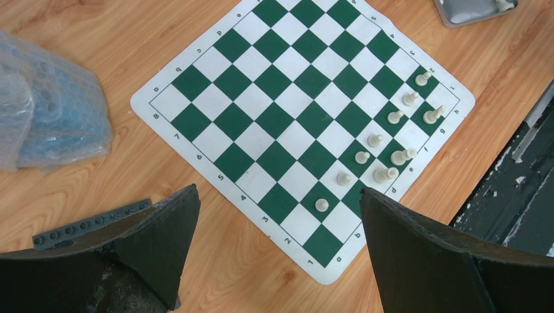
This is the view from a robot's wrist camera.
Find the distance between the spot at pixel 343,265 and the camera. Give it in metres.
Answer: I'd estimate 0.340 metres.
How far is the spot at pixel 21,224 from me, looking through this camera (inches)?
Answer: 12.4 inches, roughly.
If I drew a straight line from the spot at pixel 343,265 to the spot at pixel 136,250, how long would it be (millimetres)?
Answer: My estimate is 299 millimetres.
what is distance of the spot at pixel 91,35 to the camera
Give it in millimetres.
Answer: Looks like 360 millimetres.
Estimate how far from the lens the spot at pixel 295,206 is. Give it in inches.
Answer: It's about 13.6 inches away.
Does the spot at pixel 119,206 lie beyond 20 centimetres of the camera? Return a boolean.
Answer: true
